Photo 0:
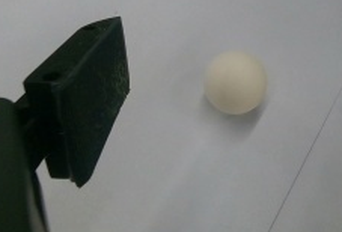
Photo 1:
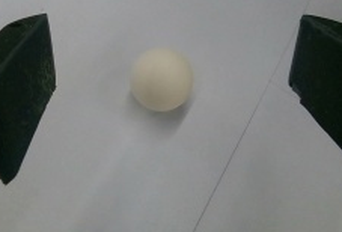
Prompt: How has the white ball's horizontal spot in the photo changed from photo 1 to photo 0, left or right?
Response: right

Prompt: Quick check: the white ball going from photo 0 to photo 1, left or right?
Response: left

